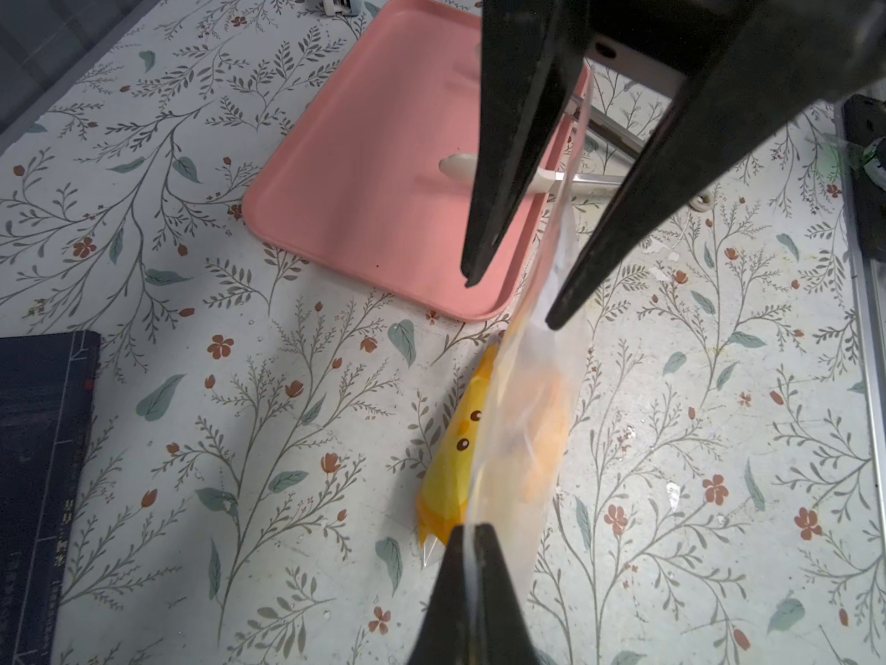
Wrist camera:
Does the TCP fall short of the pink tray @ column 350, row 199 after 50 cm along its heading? No.
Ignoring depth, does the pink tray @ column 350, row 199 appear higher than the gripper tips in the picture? Yes.
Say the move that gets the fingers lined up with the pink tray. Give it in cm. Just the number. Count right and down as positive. -9.8, -4.1
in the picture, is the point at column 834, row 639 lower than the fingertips Yes.
